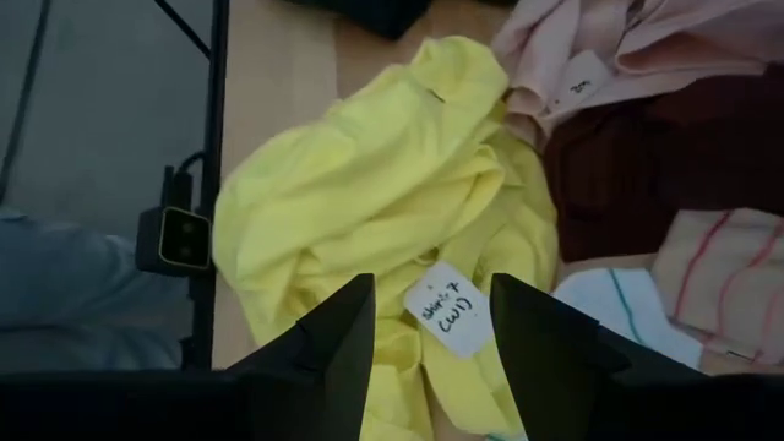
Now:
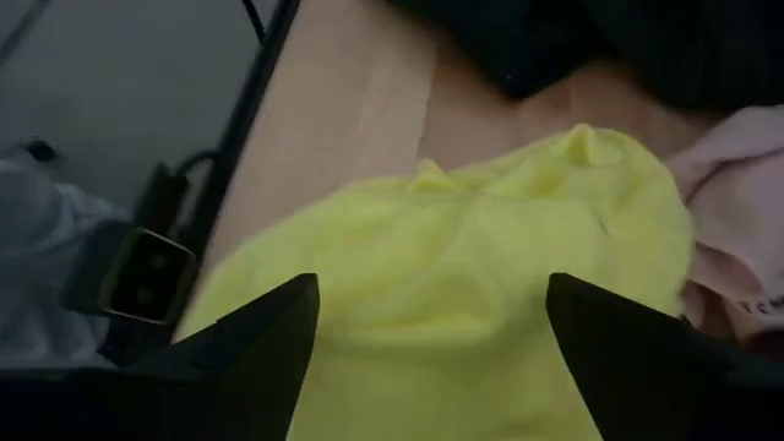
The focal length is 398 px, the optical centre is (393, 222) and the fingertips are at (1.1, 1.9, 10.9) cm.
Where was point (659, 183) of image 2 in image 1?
[482, 59]
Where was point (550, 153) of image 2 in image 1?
[411, 63]
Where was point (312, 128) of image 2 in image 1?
[263, 106]
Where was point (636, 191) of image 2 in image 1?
[467, 69]
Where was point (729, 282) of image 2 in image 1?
[528, 103]
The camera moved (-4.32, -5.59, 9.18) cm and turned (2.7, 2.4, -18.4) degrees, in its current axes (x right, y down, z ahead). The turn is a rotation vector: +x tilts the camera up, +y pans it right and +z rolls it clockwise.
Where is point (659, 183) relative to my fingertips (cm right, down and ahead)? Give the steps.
In image 1: (482, 59)
Lens distortion: small
Corrected for the turn = (482, 59) rotated by (-2.7, -2.4, 18.4) degrees = (506, 114)
Shift in x = 506 − 659 = -153 px
Pixels from centre = 506 − 393 = 113 px
Depth = (focal length × move right − pixels from centre × move ahead) / shift = (398 × (-4.32) − 113 × 9.18) / (-153) = (-1719.36 − 1037.34) / (-153) = -2756.7 / (-153) = 18.0 cm
Right of the camera ≈ 12.2 cm
Down from the camera ≈ -1.8 cm
From the fingertips = (right, down, depth) − fingertips = (12.2, -1.8, 18.0) − (1.1, 1.9, 10.9) = (11.1, -3.7, 7.1) cm
Between the fingers? no
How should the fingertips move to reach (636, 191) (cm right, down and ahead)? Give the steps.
In image 1: (467, 69)
Lens distortion: small
Corrected for the turn = (467, 69) rotated by (-2.7, -2.4, 18.4) degrees = (490, 119)
Shift in x = 490 − 636 = -146 px
Pixels from centre = 490 − 393 = 97 px
Depth = (focal length × move right − pixels from centre × move ahead) / shift = (398 × (-4.32) − 97 × 9.18) / (-146) = (-1719.36 − 890.46) / (-146) = -2609.82 / (-146) = 17.9 cm
Right of the camera = (x − centre x) × depth / focal length = (636 − 393) × 17.9 / 398 = 10.9 cm
Down from the camera = (y − centre y) × depth / focal length = (191 − 222) × 17.9 / 398 = -1.4 cm
From the fingertips = (right, down, depth) − fingertips = (10.9, -1.4, 17.9) − (1.1, 1.9, 10.9) = (9.8, -3.3, 7.0) cm
Between the fingers? no
